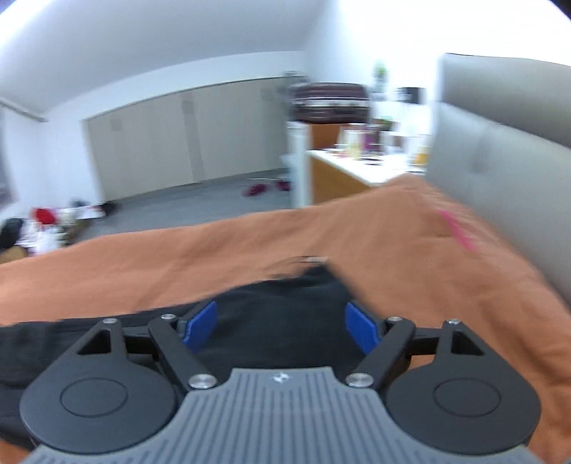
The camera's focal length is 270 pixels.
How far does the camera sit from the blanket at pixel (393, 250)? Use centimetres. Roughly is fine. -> It's roughly 45 centimetres from the lens.
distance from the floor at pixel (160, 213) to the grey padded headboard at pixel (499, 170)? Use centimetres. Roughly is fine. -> About 247 centimetres apart.
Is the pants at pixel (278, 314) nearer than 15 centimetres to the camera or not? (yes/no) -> no
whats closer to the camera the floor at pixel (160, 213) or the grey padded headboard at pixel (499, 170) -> Looks like the grey padded headboard.
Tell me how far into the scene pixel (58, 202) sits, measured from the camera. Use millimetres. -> Roughly 2341 millimetres from the viewpoint.
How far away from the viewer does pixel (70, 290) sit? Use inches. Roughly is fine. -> Somewhere near 17 inches.
